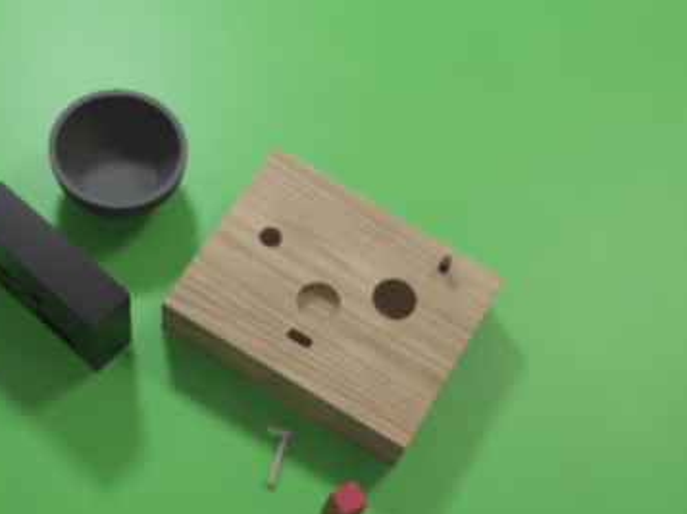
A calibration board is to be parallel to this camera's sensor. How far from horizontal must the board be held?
approx. 28°
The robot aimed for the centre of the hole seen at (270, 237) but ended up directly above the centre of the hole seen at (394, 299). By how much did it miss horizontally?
approx. 4 inches
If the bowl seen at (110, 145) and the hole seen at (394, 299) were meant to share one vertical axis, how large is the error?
approx. 9 inches
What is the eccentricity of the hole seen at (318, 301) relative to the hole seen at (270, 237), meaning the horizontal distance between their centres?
approx. 2 inches
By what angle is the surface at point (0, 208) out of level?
approx. 0°
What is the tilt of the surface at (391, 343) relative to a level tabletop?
approx. 0°
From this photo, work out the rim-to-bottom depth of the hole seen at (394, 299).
approx. 1 inch
